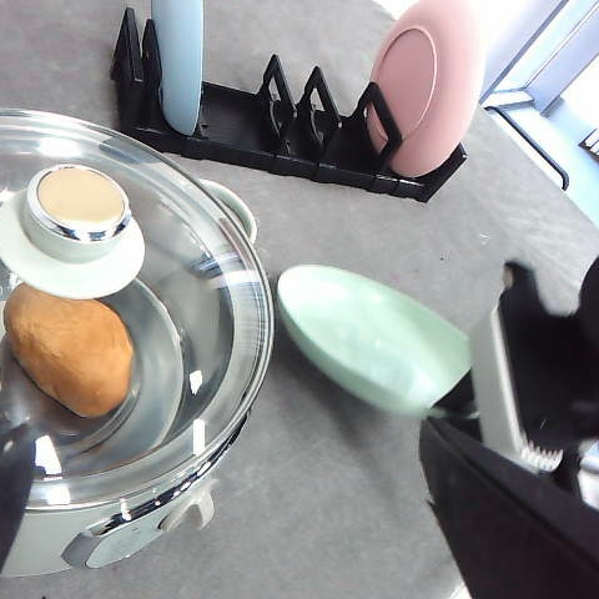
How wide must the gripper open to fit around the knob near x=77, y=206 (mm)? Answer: 62mm.
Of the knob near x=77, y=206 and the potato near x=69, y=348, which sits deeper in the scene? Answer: The potato.
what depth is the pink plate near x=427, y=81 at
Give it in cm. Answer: 61.6cm.
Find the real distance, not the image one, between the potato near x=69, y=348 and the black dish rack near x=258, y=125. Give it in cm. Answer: 45.5cm.
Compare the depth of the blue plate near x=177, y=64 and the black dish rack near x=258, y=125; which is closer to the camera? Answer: The blue plate.
